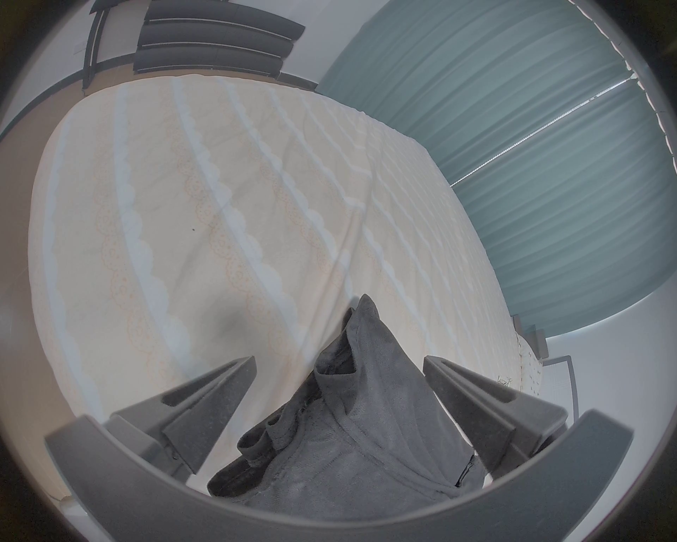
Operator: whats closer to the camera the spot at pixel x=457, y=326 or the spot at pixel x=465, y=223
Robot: The spot at pixel x=457, y=326, I think.
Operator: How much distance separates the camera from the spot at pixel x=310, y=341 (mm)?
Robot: Somewhere near 140 mm.
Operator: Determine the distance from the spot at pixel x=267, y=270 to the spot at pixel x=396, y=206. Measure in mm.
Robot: Estimated: 271 mm.
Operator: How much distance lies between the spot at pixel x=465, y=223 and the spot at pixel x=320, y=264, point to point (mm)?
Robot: I'd say 924 mm.
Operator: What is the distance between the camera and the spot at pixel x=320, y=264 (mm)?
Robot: The depth is 174 mm.
